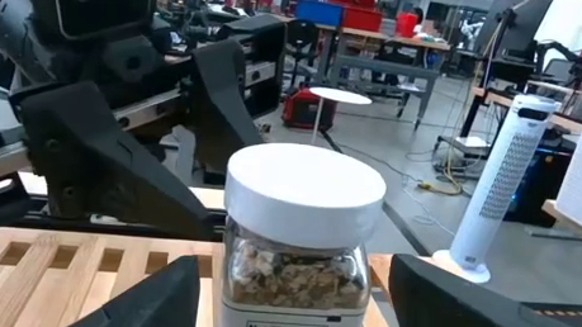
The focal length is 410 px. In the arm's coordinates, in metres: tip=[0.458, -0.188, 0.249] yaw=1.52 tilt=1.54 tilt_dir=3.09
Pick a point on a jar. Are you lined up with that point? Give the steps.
Jar: at (304, 193)
Where the gripper would land, going straight down: (296, 280)
Offset right in the picture ≈ -0.002 m
Offset up in the picture ≈ 0.001 m
Picture right, in the arm's axes = (cos(yaw), sin(yaw)) = (cos(1.52), sin(1.52)) = (0.051, 0.999)
Picture up, in the arm's axes = (-sin(yaw), cos(yaw)) = (-0.999, 0.051)
Move = offset right × picture right + offset up × picture up = -0.002 × (0.051, 0.999) + 0.001 × (-0.999, 0.051) = (-0.001, -0.002) m
Goal = tip + move = (0.458, -0.188) + (-0.001, -0.002) = (0.457, -0.190) m
Length of the move = √((-0.001)² + (-0.002)²) = 0.002 m
Lined up (within 0.02 m)? 0.002 < 0.02, so yes
